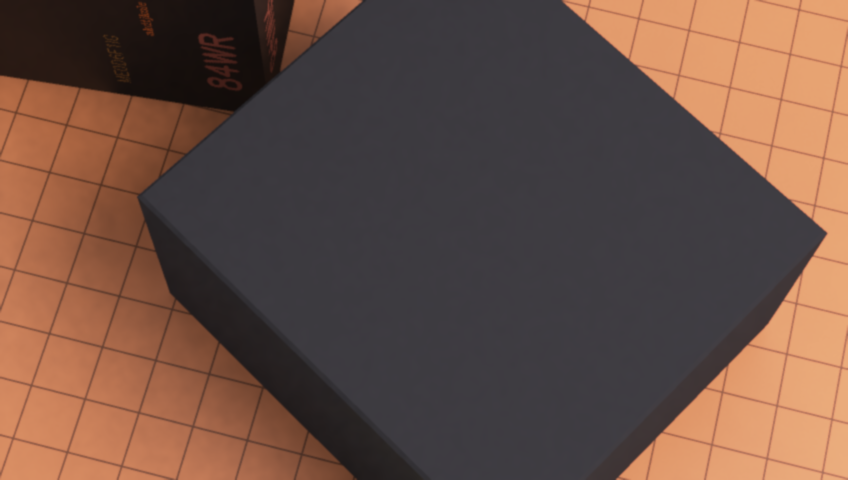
Measured from the camera, the point at <446, 467> is 0.32 m away.
Between the point at <750, 149> and the point at <338, 176>, the one closer to the camera is the point at <338, 176>.
Looking at the point at <515, 424> and the point at <797, 189>, what sits nearer the lens is the point at <515, 424>.
Seen from the camera, the point at <762, 169> lies at a depth of 0.41 m.
The point at <138, 442> sits 0.38 m from the camera.
The 3D distance between the point at <138, 442> and the point at <797, 189> comes to 0.16 m.
